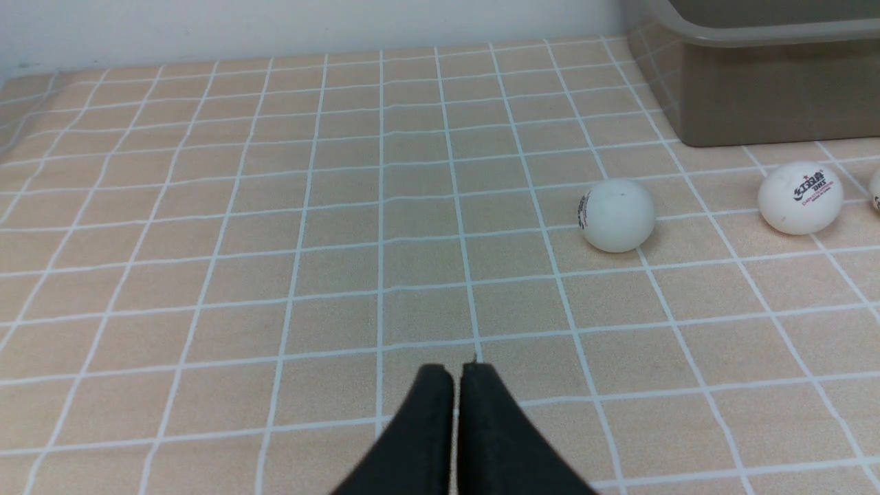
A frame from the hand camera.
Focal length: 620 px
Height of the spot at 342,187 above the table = 0 cm
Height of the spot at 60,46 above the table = 2 cm
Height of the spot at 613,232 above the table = 2 cm
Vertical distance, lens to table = 24 cm
